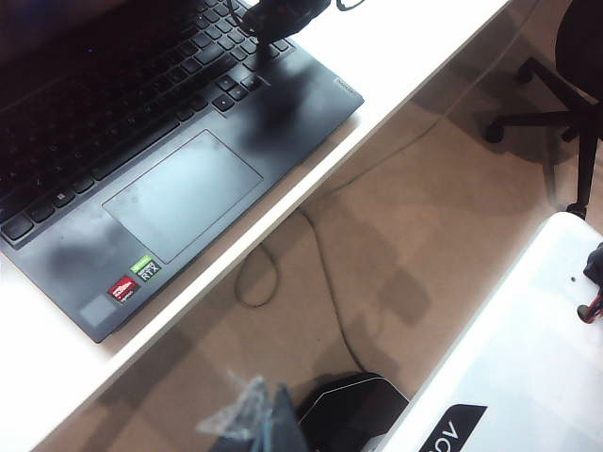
The laptop @ (141, 160) lies at roughly 0.39 meters from the camera.
From the lens, the spot at (443, 299) is about 1.24 meters away.
The distance between the lens and the spot at (286, 195) is 0.42 meters.
The spot at (443, 299) and the laptop @ (141, 160) are 1.05 meters apart.
Between the spot at (287, 50) and the spot at (513, 327), the nearer to the camera turns out to be the spot at (513, 327).
